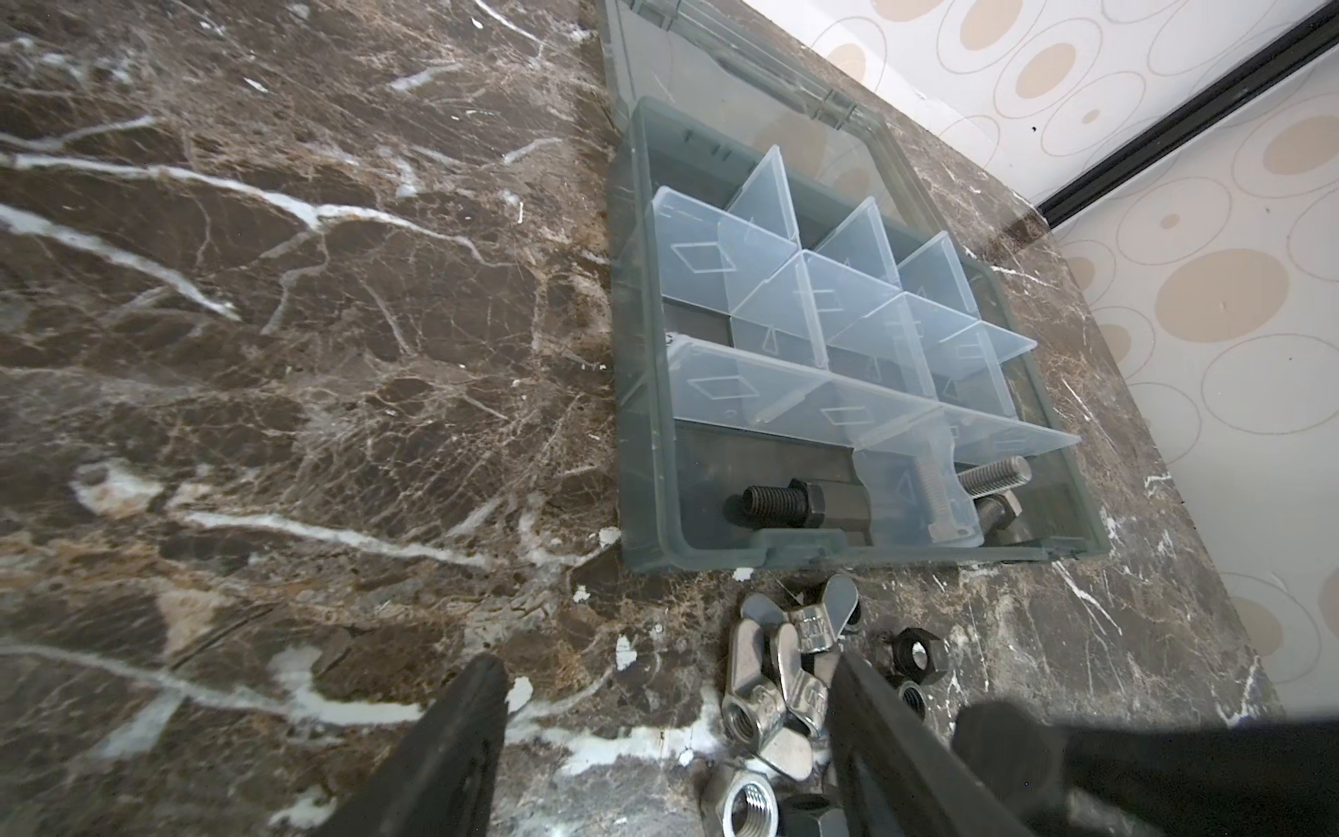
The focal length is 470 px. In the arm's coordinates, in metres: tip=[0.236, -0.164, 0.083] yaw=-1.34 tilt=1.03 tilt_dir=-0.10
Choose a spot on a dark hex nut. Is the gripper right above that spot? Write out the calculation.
Dark hex nut: at (897, 653)
Where the gripper would land: (543, 687)
Error right in the picture: about 0.171 m
Error up in the picture: about 0.012 m
Picture right, in the arm's axes = (cos(yaw), sin(yaw)) = (cos(-1.34), sin(-1.34)) = (0.229, -0.973)
Picture up, in the arm's axes = (-sin(yaw), cos(yaw)) = (0.973, 0.229)
Move = error right * picture right + error up * picture up = 0.171 * (0.229, -0.973) + 0.012 * (0.973, 0.229) = (0.051, -0.164) m
Target = tip + move = (0.236, -0.164) + (0.051, -0.164) = (0.287, -0.328) m
Length of the move = sqrt(0.051^2 + (-0.164)^2) = 0.172 m
Lined up (within 0.02 m)? 0.172 >= 0.02, so no
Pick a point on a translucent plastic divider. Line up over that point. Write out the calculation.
Translucent plastic divider: at (905, 492)
Where the gripper would land: (543, 687)
Error right in the picture: about 0.164 m
Error up in the picture: about 0.078 m
Picture right, in the arm's axes = (cos(yaw), sin(yaw)) = (cos(-1.34), sin(-1.34)) = (0.229, -0.973)
Picture up, in the arm's axes = (-sin(yaw), cos(yaw)) = (0.973, 0.229)
Move = error right * picture right + error up * picture up = 0.164 * (0.229, -0.973) + 0.078 * (0.973, 0.229) = (0.113, -0.142) m
Target = tip + move = (0.236, -0.164) + (0.113, -0.142) = (0.349, -0.306) m
Length of the move = sqrt(0.113^2 + (-0.142)^2) = 0.181 m
Lined up already (within 0.02 m)? 0.181 >= 0.02, so no
